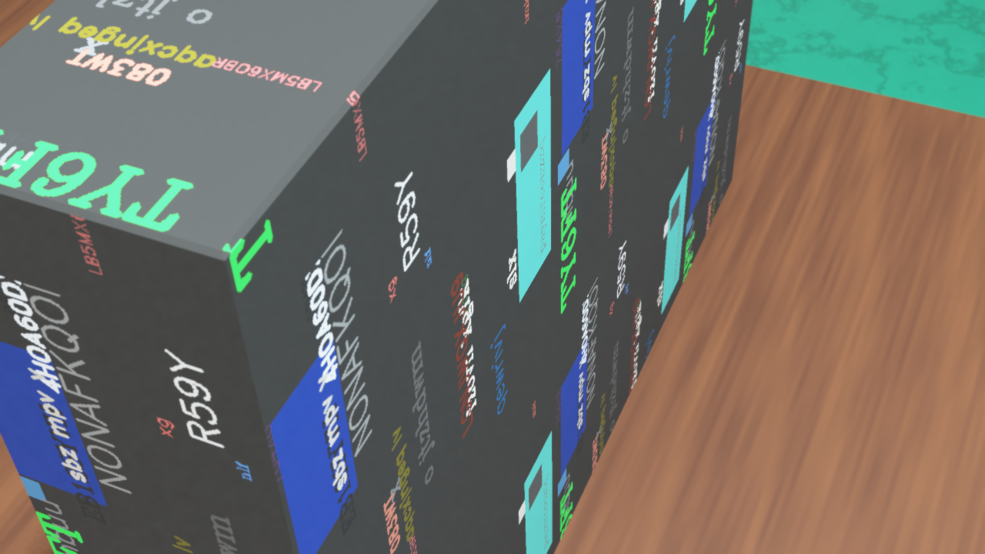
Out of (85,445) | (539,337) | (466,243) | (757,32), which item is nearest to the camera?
(85,445)

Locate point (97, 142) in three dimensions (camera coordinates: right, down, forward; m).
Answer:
(-0.053, -0.018, 0.185)

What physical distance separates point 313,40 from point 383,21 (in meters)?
0.011

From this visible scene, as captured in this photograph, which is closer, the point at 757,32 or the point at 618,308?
the point at 618,308

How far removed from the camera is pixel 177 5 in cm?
20.8

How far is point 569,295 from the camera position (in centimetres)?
32.7

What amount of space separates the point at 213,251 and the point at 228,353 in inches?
0.73

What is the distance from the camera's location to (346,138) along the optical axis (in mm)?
191

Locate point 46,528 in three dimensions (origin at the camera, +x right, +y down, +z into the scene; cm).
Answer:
(-8.0, 4.5, 24.5)

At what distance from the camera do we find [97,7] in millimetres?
208

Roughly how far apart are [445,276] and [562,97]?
0.185 ft

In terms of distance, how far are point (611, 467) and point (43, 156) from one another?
0.255 meters

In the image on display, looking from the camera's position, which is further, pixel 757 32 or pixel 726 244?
pixel 757 32

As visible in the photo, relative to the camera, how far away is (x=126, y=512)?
0.227m

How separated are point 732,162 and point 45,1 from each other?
0.312m

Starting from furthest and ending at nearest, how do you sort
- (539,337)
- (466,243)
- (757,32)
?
(757,32)
(539,337)
(466,243)

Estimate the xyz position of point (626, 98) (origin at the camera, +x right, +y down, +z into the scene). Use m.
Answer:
(0.032, -0.043, 0.327)

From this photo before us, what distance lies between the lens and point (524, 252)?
0.284 meters

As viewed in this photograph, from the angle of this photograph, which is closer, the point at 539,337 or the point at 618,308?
the point at 539,337

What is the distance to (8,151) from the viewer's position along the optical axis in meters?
0.184

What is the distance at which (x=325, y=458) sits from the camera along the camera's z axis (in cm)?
21.4

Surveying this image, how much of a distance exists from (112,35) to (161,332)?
4.8 cm

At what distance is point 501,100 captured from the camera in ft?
0.807
